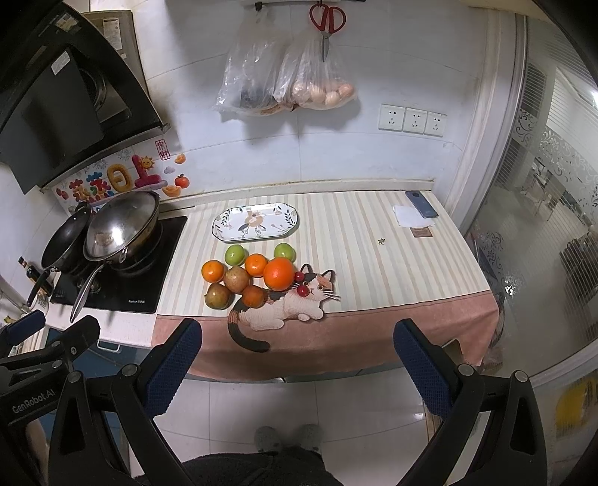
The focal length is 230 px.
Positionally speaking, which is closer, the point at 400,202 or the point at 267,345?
the point at 267,345

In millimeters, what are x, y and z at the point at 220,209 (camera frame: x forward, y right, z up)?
(812, -282, 166)

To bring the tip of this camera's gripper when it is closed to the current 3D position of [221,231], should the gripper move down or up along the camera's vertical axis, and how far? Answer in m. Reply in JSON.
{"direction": "up", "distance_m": 0.112}

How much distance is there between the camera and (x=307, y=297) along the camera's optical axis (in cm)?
56.8

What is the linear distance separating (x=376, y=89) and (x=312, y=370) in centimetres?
83.6

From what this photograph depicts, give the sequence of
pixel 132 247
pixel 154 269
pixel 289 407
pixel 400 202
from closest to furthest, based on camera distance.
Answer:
pixel 132 247 → pixel 154 269 → pixel 400 202 → pixel 289 407

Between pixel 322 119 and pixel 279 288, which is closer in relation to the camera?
pixel 279 288

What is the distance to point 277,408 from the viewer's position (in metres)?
1.016

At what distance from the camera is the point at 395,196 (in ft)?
2.670

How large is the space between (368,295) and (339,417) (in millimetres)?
842

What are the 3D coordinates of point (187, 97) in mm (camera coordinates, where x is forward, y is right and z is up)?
(524, -332, 478)

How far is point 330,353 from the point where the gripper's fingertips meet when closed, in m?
0.426

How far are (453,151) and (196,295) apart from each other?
3.365ft

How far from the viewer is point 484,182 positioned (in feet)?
2.068

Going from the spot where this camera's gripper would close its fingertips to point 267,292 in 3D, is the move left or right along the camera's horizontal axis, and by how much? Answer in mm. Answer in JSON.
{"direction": "left", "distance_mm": 78}

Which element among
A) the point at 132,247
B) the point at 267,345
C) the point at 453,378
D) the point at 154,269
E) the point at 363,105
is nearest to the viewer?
the point at 453,378

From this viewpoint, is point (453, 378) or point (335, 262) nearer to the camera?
point (453, 378)

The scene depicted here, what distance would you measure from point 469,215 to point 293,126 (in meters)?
0.764

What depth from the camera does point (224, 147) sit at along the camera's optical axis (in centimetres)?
68.6

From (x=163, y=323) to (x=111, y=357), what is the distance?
85.6 centimetres

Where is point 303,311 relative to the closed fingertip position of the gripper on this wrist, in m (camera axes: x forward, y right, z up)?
(0.413, 0.014, -0.100)

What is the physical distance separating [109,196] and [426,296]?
125.4 centimetres

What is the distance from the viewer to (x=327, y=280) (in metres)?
0.594

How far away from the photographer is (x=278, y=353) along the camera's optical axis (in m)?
0.490

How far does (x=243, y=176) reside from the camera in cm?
78.1

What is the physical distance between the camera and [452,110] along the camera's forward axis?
1.838ft

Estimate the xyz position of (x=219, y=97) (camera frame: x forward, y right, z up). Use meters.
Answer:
(0.440, -0.187, 0.377)
